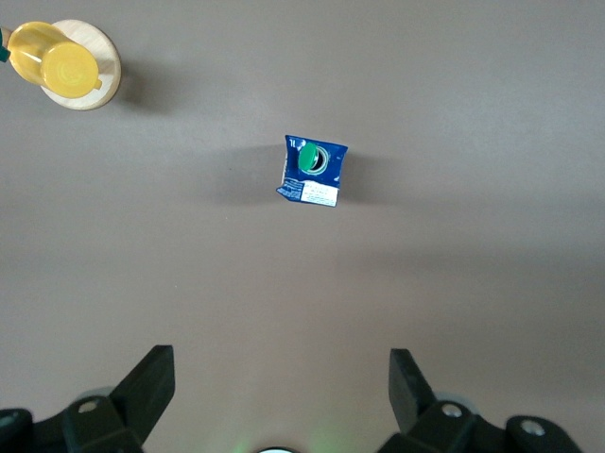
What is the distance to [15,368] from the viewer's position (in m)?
0.674

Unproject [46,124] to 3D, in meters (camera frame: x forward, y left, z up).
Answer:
(0.588, 0.419, 0.173)

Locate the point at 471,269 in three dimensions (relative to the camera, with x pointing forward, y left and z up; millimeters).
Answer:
(632, -287, -67)

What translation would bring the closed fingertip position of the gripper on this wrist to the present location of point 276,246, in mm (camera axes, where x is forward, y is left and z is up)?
(463, 39, 35)

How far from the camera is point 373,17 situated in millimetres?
555

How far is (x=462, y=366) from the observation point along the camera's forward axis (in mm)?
669

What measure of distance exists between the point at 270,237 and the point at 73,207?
0.338m

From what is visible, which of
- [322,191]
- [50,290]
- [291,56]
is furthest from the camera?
[50,290]

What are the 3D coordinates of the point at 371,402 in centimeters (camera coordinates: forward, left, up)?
(68.5, -12.3, -32.3)

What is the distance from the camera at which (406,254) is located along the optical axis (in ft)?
2.060

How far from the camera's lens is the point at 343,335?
658 millimetres

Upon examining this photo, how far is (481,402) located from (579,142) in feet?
1.611

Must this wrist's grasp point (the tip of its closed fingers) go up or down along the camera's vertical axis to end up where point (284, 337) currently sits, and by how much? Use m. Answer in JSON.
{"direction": "down", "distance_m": 0.131}

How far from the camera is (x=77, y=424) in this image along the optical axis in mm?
96

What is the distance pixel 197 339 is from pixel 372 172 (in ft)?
1.405

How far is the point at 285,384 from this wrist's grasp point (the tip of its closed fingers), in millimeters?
561

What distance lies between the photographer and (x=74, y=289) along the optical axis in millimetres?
643

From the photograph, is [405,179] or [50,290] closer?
[405,179]

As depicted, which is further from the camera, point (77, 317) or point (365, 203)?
point (77, 317)

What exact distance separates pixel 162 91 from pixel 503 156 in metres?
0.560

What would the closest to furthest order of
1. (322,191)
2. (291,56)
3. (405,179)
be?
(322,191), (291,56), (405,179)

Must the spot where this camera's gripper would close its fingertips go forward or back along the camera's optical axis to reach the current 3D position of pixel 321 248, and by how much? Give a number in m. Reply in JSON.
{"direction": "forward", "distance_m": 0.463}

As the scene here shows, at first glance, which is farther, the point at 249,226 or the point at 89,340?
the point at 89,340

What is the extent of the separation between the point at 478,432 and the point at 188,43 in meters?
0.622

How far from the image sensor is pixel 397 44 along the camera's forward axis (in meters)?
0.562

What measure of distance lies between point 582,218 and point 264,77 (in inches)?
22.77

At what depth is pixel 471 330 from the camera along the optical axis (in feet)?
2.148
